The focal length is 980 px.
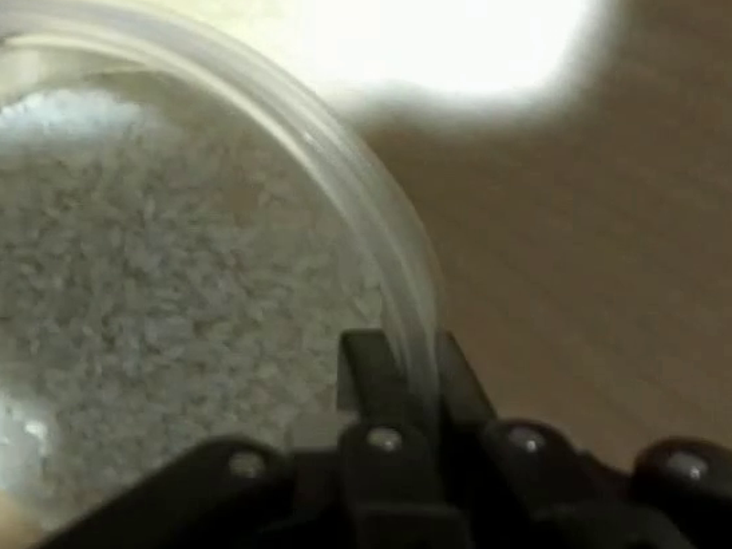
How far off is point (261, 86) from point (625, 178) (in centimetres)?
11.6

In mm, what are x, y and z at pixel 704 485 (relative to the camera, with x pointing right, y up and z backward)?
(39, -25, -123)

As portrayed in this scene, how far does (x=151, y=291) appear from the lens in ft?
0.687

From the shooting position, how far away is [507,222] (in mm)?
258

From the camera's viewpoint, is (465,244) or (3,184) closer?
(3,184)

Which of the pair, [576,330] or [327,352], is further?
[576,330]

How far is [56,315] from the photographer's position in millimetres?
212

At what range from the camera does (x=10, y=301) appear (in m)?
0.211

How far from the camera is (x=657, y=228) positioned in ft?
0.849

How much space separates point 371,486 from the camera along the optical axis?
0.384 feet

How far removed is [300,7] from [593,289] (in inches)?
4.05

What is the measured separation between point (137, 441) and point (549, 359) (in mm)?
110

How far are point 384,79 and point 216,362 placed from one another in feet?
0.280

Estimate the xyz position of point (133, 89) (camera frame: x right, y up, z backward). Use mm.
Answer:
(-47, 38, -195)

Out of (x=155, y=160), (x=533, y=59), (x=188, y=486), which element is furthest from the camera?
(x=533, y=59)

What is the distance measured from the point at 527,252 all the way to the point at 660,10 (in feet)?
0.213

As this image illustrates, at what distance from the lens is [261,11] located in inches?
9.65

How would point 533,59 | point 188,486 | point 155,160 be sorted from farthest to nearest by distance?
point 533,59 → point 155,160 → point 188,486

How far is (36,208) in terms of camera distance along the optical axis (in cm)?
20.5

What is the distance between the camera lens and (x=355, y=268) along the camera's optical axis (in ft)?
0.665

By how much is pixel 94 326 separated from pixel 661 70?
0.148 metres

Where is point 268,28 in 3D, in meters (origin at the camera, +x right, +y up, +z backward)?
(-0.025, 0.062, -0.246)

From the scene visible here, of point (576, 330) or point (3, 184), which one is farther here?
point (576, 330)
